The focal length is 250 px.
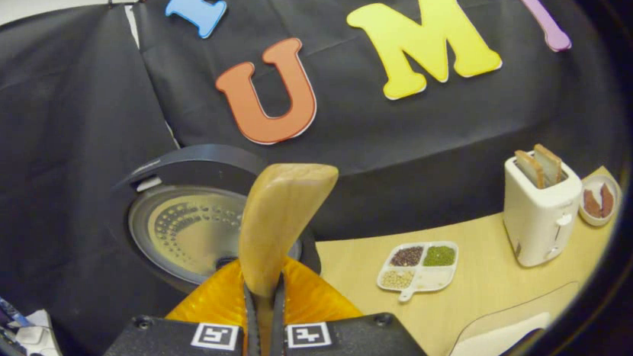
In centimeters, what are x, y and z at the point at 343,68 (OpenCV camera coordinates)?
(8.6, -32.4, 59.3)

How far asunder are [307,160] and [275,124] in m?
0.150

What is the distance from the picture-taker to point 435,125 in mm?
578

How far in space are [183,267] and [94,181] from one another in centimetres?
61.3

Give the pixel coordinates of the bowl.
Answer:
(599, 200)

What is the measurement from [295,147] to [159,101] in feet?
1.836

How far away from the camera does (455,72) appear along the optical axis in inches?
20.28

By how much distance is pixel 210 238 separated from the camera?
0.724ft

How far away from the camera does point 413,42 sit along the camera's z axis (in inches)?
20.45

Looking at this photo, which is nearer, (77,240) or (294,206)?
(294,206)

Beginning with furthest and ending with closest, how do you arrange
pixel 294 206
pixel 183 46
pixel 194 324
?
pixel 183 46
pixel 294 206
pixel 194 324

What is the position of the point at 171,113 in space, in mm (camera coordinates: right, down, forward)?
(-515, -262, 745)

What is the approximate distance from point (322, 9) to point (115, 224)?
732 mm

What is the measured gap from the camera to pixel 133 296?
561 millimetres

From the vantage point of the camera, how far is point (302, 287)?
0.356ft

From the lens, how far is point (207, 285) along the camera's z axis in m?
0.100

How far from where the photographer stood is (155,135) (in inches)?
27.82

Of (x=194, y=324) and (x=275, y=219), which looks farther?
(x=275, y=219)
